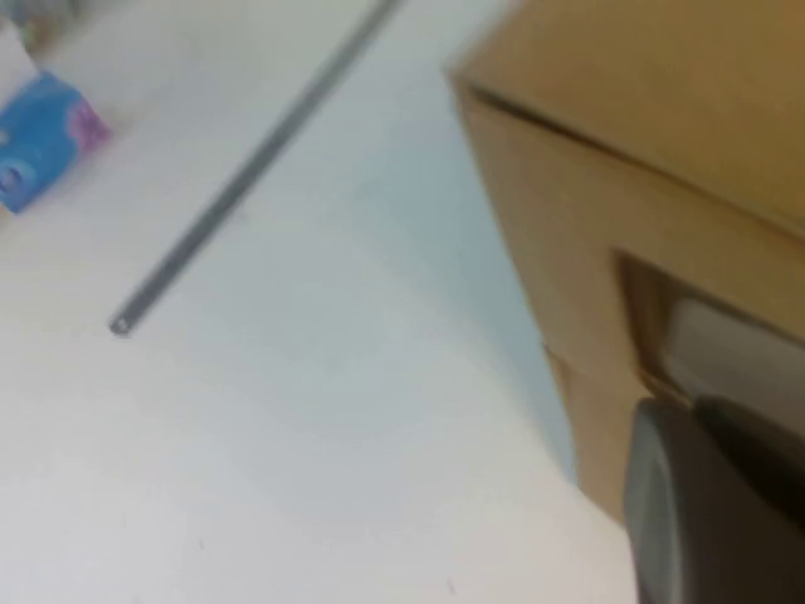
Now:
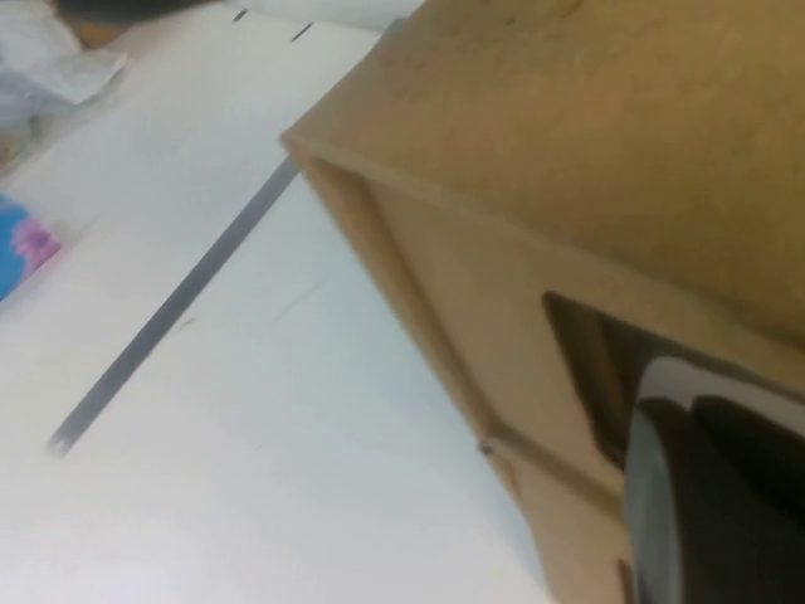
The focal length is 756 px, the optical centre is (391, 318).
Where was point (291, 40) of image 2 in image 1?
out of view
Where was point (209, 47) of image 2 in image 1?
out of view
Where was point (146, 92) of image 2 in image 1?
out of view
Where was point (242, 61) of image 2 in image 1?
out of view
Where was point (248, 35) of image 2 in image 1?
out of view
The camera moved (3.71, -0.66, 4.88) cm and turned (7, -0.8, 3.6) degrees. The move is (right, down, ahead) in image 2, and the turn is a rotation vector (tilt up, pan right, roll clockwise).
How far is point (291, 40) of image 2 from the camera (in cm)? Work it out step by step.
Same point in image 1: out of view, so can't triangulate
Depth ≈ 77.1 cm
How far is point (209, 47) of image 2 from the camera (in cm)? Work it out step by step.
Same point in image 1: out of view, so can't triangulate
Depth ≈ 82.9 cm
